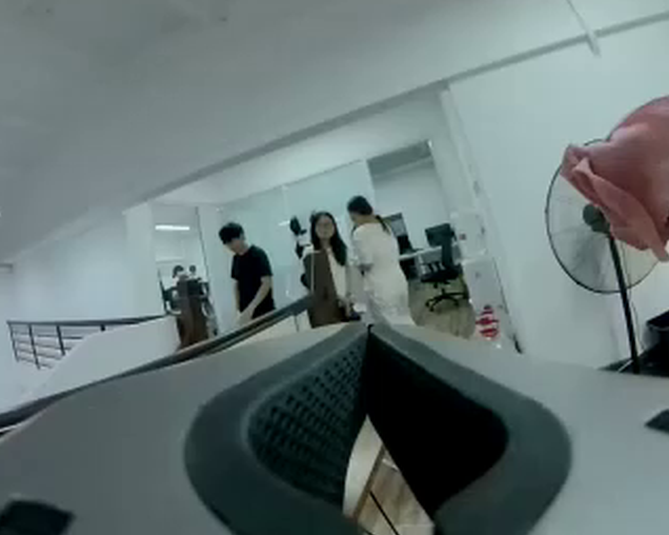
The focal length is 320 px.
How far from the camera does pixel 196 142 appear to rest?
2512 mm

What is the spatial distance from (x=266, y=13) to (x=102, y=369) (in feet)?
10.11

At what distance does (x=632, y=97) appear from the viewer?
1.30 m

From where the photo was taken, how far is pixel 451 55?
1623 mm

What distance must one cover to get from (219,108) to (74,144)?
2.54 metres

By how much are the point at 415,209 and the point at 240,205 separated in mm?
2638

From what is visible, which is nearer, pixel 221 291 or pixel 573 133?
pixel 573 133

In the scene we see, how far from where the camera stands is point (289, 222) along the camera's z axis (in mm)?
4460

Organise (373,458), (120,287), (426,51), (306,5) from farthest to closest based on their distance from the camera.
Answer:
1. (120,287)
2. (306,5)
3. (426,51)
4. (373,458)

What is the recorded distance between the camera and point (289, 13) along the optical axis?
199.8cm

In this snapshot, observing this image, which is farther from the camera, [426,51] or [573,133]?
[426,51]

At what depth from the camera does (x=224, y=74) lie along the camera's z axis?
2.31 meters

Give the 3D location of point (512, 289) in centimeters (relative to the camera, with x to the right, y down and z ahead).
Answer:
(110.6, 18.7, 187.8)

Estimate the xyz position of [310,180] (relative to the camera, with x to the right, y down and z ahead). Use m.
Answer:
(-0.348, -1.194, 4.286)

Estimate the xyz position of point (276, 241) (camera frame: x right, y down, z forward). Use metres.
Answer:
(-0.828, -0.358, 4.561)

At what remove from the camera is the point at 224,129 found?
238.3cm

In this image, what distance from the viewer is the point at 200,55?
2380 mm

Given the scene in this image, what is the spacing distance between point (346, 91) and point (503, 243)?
1464 mm

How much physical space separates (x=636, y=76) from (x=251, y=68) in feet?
9.42

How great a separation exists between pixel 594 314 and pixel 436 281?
310.9 centimetres

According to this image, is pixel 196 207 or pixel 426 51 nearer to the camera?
pixel 426 51

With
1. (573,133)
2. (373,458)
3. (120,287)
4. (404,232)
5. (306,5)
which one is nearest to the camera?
(373,458)

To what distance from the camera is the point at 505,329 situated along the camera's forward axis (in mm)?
2114
